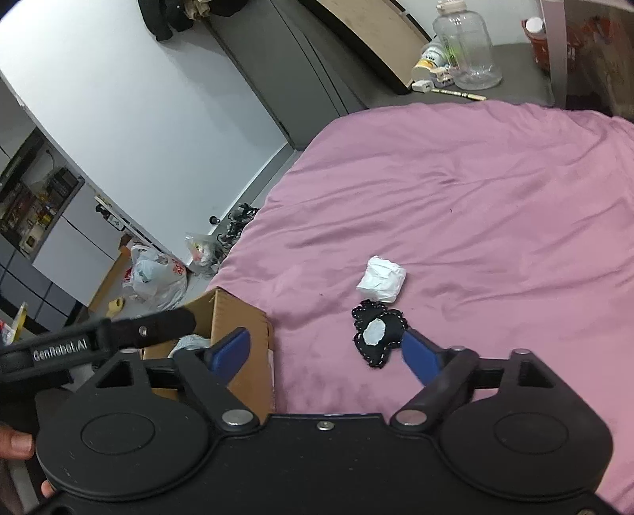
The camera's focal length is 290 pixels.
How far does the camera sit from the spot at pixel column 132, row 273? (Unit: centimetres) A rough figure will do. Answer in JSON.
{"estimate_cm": 124}
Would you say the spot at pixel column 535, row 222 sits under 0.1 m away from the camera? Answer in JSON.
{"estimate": false}
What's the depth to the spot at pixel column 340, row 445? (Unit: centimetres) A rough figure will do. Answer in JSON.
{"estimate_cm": 5}
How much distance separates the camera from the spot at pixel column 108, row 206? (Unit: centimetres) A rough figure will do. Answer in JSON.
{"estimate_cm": 120}
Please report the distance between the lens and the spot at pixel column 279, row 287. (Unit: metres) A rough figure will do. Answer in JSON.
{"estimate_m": 0.40}
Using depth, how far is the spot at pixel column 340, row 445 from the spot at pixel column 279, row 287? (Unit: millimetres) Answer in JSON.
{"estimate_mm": 355}
